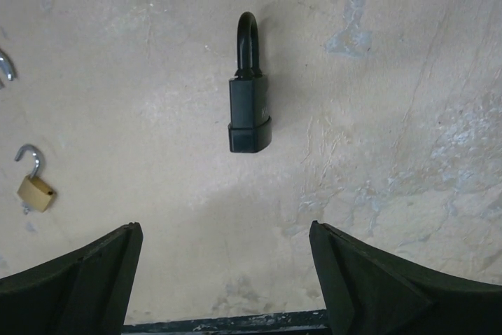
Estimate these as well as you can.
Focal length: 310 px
Measured against the black padlock @ column 250, row 129 and the brass padlock @ column 36, row 193, the gripper tips sit closer to the black padlock.
